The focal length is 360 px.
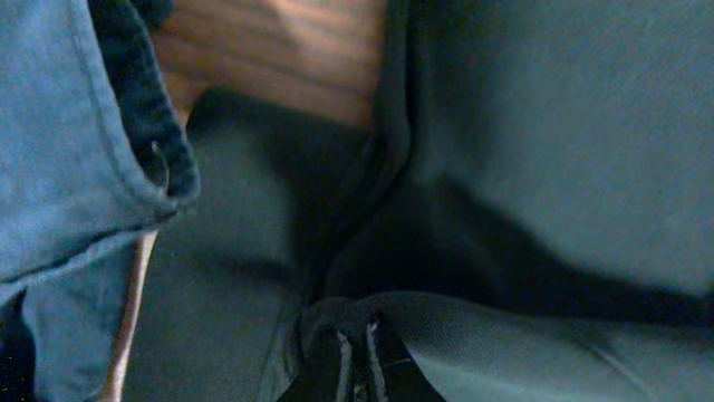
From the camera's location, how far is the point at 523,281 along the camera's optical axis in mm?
165

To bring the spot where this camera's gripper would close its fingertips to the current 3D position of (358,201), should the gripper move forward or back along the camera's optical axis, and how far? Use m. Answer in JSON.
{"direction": "forward", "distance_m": 0.060}

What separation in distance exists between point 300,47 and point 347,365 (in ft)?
0.413

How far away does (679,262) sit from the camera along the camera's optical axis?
170mm

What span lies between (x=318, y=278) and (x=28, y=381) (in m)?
0.103

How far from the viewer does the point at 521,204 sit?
0.528 feet

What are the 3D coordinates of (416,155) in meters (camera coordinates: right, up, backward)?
(0.024, 0.020, -0.155)

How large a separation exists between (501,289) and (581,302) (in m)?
0.040

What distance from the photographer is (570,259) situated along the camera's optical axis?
166 mm

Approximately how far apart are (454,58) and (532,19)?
37 mm

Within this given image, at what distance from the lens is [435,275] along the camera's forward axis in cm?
16.0

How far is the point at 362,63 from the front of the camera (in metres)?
0.152

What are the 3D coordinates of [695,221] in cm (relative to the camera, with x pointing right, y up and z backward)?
(15.8, -0.9, -16.9)

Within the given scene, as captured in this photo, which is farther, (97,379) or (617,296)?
(617,296)

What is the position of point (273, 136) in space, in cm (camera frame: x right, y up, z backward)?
(-3.5, 2.7, -14.9)

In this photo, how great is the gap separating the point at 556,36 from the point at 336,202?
4.60 inches

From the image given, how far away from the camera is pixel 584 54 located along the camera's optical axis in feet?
0.507

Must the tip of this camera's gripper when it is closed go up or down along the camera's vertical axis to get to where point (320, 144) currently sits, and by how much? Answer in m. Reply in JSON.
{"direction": "up", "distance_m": 0.057}

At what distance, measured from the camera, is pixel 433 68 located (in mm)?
152

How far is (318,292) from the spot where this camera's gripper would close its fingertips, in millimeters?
64

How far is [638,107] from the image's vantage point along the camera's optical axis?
0.160m

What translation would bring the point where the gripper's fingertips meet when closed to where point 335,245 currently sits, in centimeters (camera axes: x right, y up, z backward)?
(-1.0, 1.5, -6.1)

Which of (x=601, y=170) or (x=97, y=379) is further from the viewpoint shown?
(x=601, y=170)

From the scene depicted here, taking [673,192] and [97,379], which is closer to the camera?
[97,379]
